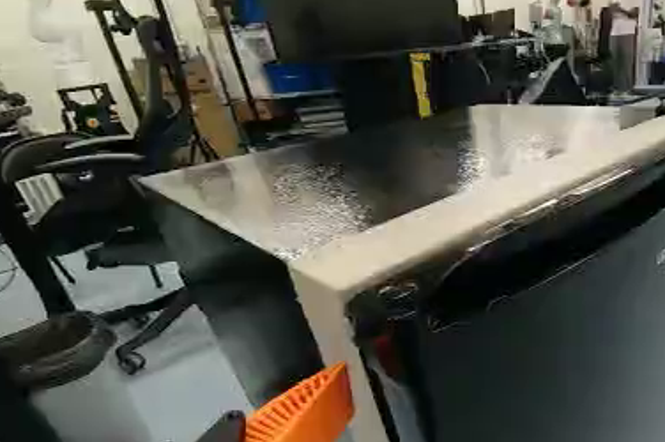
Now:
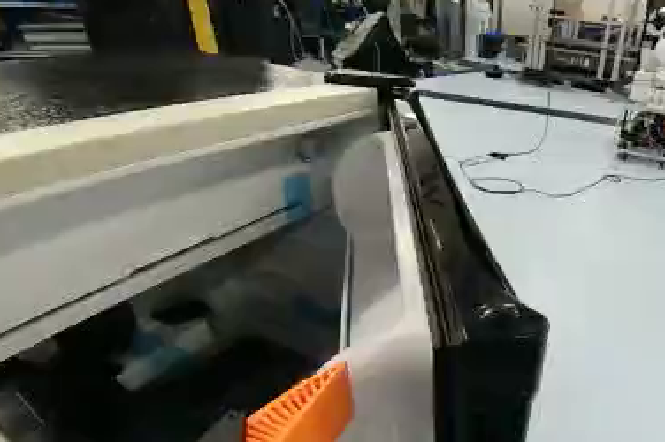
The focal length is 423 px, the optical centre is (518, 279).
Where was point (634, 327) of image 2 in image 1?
out of view
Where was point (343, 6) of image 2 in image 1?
[525, 59]
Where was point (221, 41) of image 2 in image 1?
[435, 105]
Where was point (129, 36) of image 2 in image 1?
[371, 110]
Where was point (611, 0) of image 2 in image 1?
out of view
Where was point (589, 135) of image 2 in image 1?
out of view
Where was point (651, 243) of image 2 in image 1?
out of view
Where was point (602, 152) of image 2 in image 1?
out of view
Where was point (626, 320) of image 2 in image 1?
out of view
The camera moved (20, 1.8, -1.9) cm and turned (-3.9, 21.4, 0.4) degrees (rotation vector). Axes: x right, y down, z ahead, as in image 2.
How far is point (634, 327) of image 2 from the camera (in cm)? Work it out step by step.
In image 1: out of view, so can't triangulate
Estimated depth ~ 150.3 cm
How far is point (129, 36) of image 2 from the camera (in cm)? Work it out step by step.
In image 1: (371, 110)
Lens distortion: too large to triangulate
Estimated depth ~ 299.9 cm
